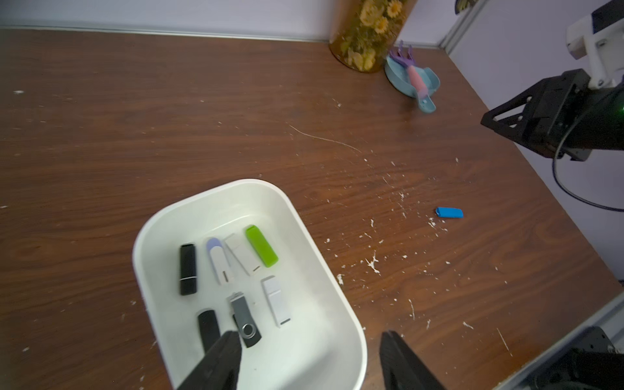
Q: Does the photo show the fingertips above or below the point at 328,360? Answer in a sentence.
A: In the photo, the fingertips are above the point at 328,360.
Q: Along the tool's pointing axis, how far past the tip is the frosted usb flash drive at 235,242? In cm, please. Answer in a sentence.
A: The along-axis distance from the fingertips to the frosted usb flash drive at 235,242 works out to 17.7 cm.
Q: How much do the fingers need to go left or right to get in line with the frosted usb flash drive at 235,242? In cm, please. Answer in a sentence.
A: The lateral move that lines the hand up with the frosted usb flash drive at 235,242 is 10.2 cm to the left.
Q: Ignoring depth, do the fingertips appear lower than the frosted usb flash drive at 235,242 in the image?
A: Yes.
